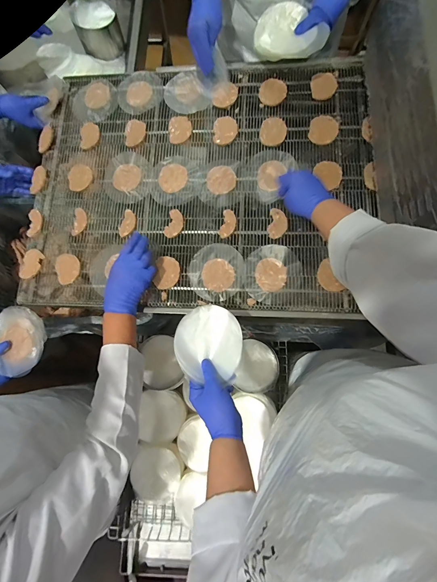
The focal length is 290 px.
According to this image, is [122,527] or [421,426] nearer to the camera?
[421,426]

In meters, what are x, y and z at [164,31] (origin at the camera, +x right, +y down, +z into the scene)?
(-0.330, -1.601, 1.809)

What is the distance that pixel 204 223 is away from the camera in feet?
2.15

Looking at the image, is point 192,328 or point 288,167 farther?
point 288,167

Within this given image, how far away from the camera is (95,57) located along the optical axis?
3.352 feet

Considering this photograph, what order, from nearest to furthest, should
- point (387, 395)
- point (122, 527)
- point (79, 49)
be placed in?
point (387, 395) < point (122, 527) < point (79, 49)

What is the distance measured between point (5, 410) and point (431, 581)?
621 mm

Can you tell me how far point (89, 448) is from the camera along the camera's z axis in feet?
1.49

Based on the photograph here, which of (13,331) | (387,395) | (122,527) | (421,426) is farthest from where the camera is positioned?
(122,527)

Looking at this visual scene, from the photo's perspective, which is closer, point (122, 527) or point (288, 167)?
point (288, 167)

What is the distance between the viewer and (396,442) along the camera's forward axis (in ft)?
0.61

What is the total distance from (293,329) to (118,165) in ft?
1.95

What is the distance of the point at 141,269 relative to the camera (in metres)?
0.58

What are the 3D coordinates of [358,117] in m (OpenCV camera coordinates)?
(0.331, -0.410, 0.692)

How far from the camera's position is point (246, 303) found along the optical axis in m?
0.61

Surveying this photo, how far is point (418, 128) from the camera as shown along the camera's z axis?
460mm

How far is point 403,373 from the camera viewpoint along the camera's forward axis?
0.23 metres

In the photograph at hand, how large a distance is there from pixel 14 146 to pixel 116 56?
0.49 meters

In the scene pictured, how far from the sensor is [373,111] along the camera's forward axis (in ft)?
1.97

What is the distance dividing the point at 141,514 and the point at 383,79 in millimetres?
1163

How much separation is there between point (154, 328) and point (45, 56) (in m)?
1.04

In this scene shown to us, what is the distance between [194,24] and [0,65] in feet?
2.68

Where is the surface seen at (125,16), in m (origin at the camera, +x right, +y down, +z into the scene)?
(-0.367, -1.078, 1.150)
